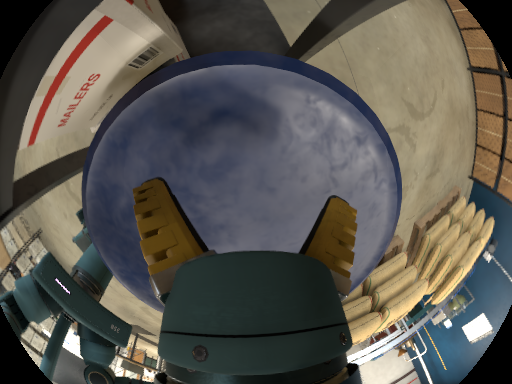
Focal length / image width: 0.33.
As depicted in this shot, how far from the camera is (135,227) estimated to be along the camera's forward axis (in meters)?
0.236

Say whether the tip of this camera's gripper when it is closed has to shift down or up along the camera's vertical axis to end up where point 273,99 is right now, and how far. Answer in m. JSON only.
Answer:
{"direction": "up", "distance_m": 0.117}

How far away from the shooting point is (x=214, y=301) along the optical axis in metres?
0.033

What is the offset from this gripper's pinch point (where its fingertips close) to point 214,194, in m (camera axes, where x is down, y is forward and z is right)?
(-0.005, 0.102, -0.050)

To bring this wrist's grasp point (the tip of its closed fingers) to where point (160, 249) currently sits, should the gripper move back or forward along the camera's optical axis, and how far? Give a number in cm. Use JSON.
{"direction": "back", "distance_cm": 6.2}

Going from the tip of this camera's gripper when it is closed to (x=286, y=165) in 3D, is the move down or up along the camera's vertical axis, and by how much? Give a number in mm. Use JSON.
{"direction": "up", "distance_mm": 42}

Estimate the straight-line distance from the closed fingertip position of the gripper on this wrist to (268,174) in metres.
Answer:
0.104

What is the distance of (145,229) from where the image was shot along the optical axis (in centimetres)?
6.2

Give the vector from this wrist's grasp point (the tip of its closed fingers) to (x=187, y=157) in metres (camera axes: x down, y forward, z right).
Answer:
(-0.052, 0.079, -0.081)

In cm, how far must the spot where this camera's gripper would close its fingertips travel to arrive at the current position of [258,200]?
11.1

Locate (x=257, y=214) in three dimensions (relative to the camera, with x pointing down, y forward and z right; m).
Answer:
(0.032, 0.238, 0.002)

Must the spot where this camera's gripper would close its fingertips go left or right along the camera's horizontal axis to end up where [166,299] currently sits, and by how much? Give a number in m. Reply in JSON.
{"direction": "left", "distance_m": 0.025}

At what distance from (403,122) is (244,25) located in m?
1.229

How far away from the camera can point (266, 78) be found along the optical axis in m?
0.161

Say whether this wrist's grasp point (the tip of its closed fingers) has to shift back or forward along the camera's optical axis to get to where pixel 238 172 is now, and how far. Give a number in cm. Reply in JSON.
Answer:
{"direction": "forward", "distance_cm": 9.3}

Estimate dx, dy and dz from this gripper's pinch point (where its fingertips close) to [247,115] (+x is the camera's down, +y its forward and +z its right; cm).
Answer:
(-9.8, 6.5, -0.4)

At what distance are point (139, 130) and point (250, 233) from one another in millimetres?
218

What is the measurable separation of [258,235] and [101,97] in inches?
15.91

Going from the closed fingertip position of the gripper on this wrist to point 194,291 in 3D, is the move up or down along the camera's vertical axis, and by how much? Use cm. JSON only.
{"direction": "down", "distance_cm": 1.7}

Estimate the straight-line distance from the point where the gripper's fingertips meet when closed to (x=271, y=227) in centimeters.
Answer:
14.2
